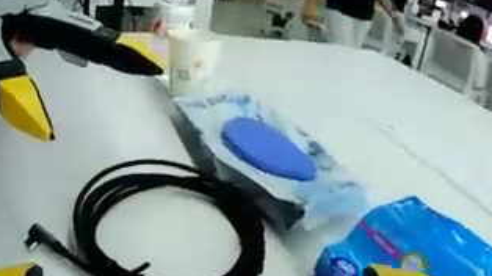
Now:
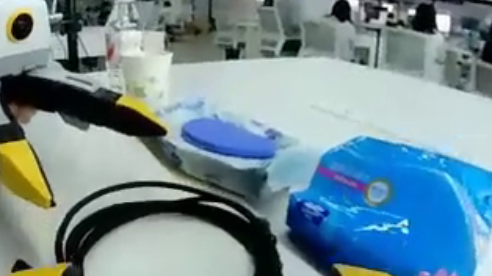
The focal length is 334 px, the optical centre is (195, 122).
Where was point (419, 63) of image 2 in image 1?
[463, 72]
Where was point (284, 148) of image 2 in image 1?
[324, 170]
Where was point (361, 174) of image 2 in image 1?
[400, 242]
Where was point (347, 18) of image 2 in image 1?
[399, 8]
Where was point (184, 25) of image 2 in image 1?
out of view
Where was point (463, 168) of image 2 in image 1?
out of view
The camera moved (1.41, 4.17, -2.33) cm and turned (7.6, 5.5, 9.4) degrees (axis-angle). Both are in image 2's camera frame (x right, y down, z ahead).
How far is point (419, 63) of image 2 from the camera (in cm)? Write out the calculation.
In image 1: (463, 72)
Lens distortion: too large to triangulate
Depth by eye ~ 230.6 cm
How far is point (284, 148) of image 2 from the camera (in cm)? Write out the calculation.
In image 1: (324, 170)
Lens distortion: too large to triangulate
Depth by eye ~ 32.6 cm
